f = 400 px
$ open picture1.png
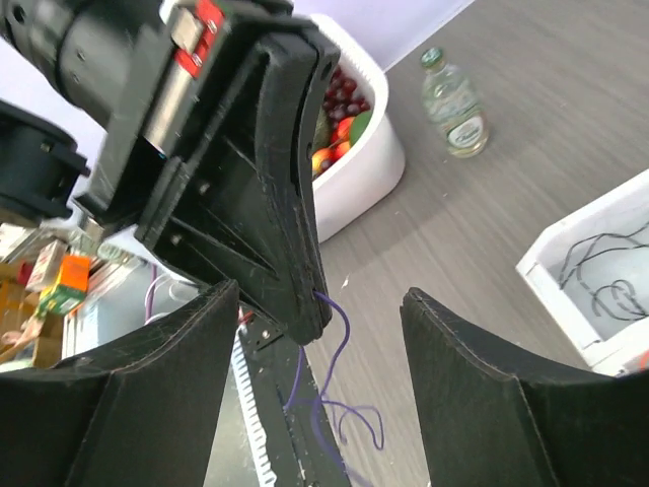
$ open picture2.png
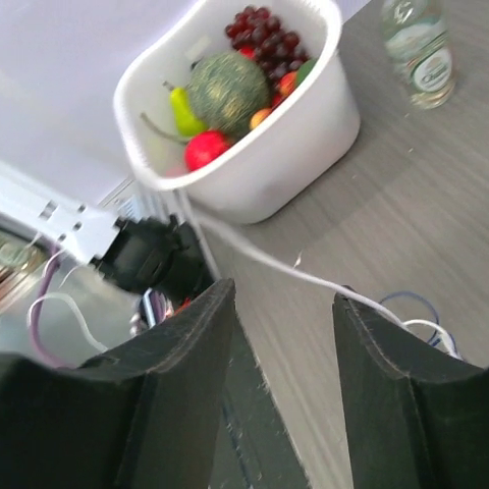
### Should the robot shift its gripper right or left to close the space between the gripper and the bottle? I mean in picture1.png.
right

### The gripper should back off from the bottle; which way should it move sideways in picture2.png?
left

